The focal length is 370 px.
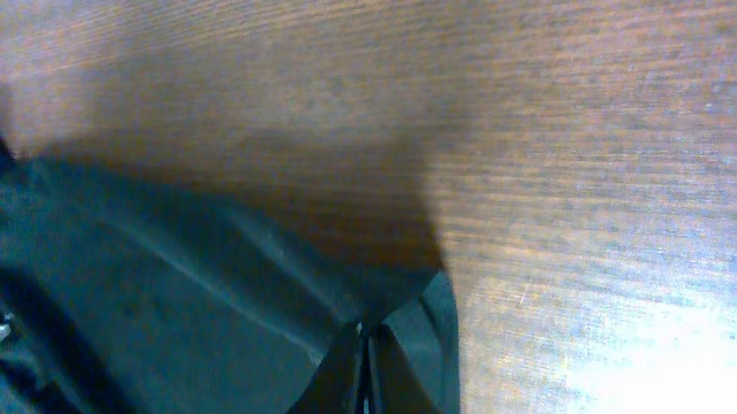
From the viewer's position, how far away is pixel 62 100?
255mm

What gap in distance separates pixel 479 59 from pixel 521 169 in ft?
0.135

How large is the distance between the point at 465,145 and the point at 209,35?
0.139 metres

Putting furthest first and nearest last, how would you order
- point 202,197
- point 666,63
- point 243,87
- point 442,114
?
1. point 202,197
2. point 243,87
3. point 442,114
4. point 666,63

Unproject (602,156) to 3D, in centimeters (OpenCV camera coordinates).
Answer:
(7.6, -1.6, 11.8)

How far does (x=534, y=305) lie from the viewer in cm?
13.5

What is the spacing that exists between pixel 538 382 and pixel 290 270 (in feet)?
0.382

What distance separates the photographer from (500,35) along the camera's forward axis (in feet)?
0.413

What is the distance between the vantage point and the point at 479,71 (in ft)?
0.429

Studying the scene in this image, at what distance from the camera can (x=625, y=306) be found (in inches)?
4.79

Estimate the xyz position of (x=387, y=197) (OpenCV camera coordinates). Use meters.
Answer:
(0.009, -0.003, 0.154)

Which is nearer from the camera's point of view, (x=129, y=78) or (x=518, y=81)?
(x=518, y=81)

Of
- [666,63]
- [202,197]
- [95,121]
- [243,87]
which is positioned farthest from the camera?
[95,121]

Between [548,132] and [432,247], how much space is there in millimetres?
59

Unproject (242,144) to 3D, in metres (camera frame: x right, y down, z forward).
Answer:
(-0.061, -0.031, 0.186)

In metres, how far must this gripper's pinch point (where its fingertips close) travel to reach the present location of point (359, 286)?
0.070

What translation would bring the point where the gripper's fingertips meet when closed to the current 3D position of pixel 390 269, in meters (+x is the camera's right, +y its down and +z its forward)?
(0.011, -0.008, 0.064)

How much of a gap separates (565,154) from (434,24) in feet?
0.213

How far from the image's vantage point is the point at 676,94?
10.7 cm

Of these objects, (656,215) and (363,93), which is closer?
(656,215)

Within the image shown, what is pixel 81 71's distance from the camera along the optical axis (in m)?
0.239

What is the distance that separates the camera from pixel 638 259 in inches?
4.64

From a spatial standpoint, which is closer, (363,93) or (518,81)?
(518,81)

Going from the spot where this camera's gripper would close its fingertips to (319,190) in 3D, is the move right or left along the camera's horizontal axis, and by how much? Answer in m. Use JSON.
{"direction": "left", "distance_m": 0.020}

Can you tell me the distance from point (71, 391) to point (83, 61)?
0.792ft

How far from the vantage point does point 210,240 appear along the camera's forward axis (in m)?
0.206

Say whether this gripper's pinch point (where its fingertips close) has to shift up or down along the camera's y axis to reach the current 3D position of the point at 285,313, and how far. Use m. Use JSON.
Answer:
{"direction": "down", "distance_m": 0.020}
